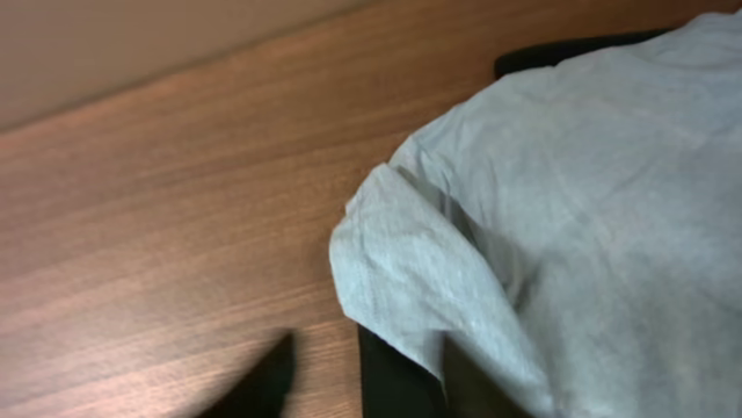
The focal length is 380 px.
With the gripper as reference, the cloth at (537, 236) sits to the right.
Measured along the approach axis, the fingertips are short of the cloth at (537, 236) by 13.8 centimeters.
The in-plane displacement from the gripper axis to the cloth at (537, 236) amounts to 10.7 centimeters right and 4.4 centimeters down.
